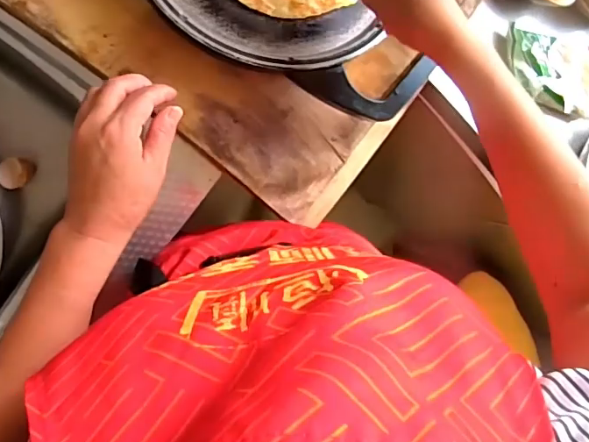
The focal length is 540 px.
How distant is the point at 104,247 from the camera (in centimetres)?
37.3

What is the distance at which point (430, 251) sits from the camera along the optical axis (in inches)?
68.09

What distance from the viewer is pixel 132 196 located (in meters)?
0.38

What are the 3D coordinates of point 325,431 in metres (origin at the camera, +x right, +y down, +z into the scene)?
(0.012, 0.064, 0.158)

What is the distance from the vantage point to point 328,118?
595 millimetres

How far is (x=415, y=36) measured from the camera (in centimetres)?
40.5

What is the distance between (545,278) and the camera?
0.37m

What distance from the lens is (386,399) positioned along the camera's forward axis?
0.589 feet

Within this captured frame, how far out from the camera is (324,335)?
0.686ft

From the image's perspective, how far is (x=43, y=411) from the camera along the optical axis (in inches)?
8.90

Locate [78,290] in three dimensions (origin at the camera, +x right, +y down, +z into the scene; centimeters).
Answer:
(-15.5, 4.9, 36.5)

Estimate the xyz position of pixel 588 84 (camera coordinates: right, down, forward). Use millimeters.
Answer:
(450, -206, 705)
